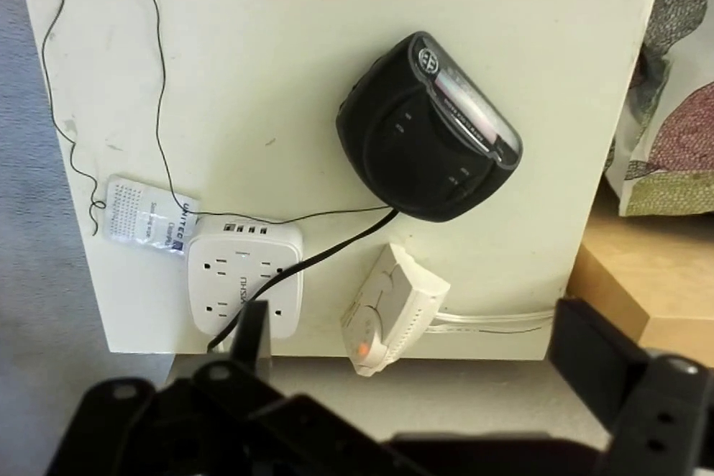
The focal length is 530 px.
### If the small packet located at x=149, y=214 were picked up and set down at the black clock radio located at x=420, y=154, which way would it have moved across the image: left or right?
Right.

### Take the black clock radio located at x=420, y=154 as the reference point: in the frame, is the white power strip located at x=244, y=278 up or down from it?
Down.

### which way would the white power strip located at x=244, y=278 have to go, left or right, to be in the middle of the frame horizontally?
Right.

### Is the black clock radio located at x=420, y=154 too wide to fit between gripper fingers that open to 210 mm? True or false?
False.

